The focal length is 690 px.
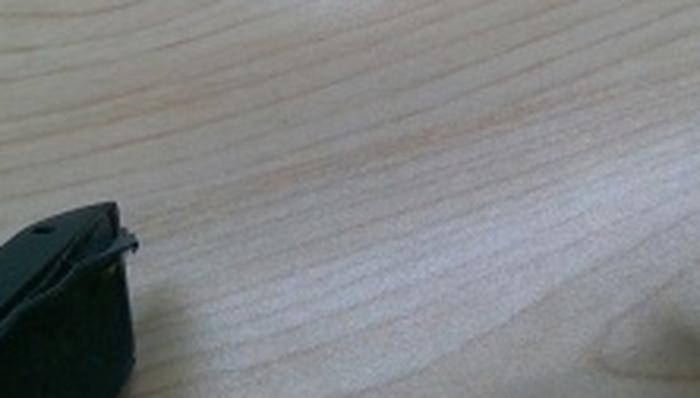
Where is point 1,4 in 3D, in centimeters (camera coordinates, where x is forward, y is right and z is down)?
(13.4, -6.7, -3.7)

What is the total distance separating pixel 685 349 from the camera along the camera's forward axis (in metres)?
0.099

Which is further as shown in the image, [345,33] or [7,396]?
[345,33]

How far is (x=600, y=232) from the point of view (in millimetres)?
108

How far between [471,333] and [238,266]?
0.122 feet

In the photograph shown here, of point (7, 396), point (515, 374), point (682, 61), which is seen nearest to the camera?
point (7, 396)

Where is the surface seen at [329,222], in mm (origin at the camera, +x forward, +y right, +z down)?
(110, -3, 4)

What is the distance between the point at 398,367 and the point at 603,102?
0.060 metres

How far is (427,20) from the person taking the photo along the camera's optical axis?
130mm

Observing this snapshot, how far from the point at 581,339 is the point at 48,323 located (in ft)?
0.237

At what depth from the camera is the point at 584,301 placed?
103mm

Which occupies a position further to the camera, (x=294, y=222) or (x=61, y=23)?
(x=61, y=23)

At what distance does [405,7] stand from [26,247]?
0.082m

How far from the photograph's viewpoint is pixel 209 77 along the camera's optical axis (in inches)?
4.89

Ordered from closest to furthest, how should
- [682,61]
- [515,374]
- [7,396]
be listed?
[7,396]
[515,374]
[682,61]

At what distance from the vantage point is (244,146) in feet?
0.384

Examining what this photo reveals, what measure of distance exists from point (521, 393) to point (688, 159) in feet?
0.165

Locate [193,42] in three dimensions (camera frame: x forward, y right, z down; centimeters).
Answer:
(12.8, -2.9, -2.9)

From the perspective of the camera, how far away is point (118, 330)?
3.44 inches

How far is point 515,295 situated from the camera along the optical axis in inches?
4.07

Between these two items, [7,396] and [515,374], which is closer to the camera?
[7,396]

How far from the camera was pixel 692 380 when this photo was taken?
0.097 metres
